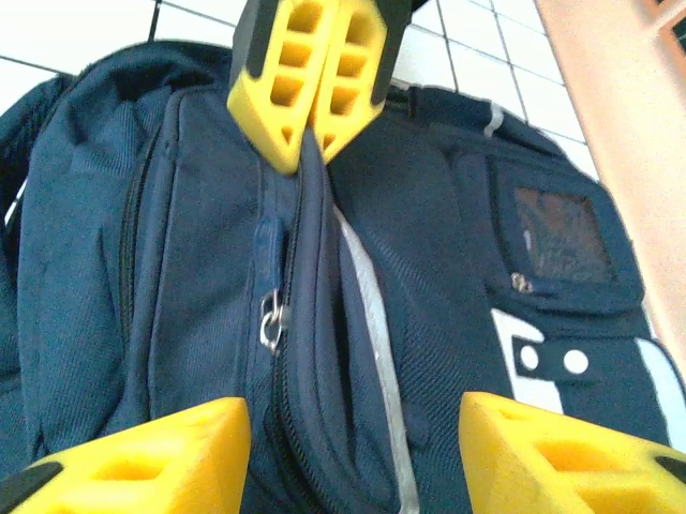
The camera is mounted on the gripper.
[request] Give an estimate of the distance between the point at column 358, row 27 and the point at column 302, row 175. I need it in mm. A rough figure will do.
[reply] 56 mm
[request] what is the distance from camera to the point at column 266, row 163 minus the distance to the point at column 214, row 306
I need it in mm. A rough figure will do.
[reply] 27 mm
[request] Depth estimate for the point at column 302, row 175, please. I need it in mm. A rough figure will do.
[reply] 144 mm
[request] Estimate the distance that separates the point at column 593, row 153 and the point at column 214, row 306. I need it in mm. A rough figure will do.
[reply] 556 mm
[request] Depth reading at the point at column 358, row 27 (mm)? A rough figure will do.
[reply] 148 mm
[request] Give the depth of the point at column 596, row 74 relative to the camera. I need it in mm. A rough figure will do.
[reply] 563 mm
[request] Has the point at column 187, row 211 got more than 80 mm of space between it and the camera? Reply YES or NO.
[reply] YES
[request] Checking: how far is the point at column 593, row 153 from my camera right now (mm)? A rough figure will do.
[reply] 532 mm
